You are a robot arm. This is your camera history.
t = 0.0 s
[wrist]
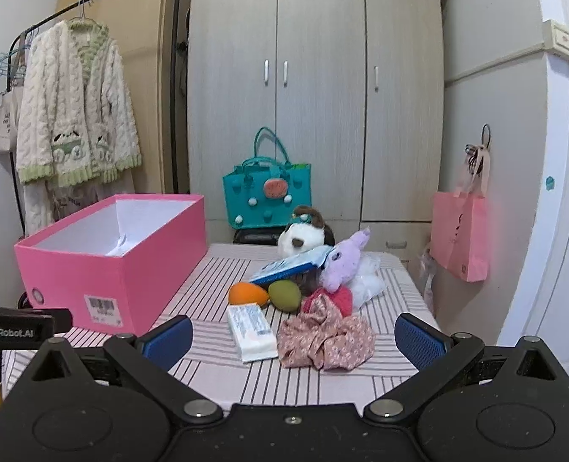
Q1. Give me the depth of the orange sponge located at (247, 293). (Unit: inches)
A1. 15.7 inches

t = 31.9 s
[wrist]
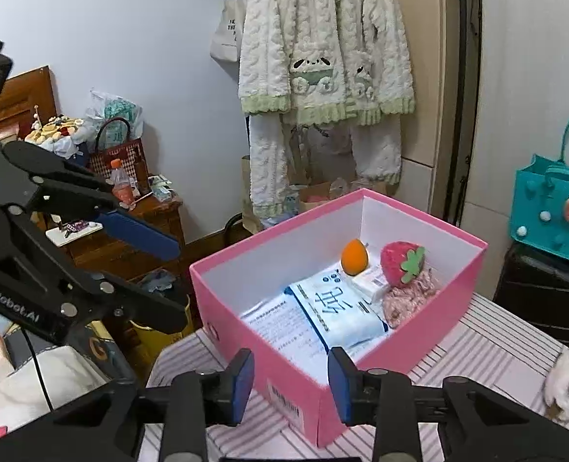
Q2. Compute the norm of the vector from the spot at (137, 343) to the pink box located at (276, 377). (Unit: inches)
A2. 42.7 inches

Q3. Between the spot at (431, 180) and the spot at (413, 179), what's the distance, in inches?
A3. 3.0 inches

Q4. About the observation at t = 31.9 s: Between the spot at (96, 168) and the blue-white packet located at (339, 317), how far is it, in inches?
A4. 42.3 inches

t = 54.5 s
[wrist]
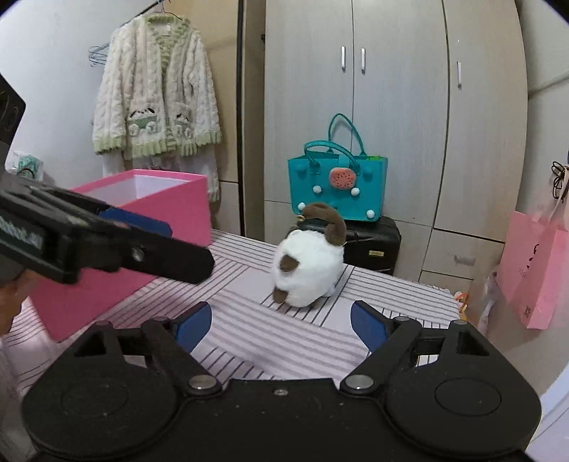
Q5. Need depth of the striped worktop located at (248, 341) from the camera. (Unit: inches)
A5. 9.3 inches

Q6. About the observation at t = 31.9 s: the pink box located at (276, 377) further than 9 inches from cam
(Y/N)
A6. Y

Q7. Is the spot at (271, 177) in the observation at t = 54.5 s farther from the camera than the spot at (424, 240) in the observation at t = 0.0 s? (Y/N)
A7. N

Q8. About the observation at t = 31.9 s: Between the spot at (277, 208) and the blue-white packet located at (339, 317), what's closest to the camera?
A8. the blue-white packet located at (339, 317)

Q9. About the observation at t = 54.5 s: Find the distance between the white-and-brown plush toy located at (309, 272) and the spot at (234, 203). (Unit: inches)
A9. 44.6 inches

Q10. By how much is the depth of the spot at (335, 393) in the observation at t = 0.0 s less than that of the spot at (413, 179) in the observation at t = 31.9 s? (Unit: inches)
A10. 41.0 inches

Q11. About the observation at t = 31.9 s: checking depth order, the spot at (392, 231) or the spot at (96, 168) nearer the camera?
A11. the spot at (392, 231)

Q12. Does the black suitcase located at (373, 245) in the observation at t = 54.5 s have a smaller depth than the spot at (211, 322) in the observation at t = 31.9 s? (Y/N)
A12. N

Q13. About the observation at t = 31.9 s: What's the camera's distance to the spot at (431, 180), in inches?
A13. 49.4 inches

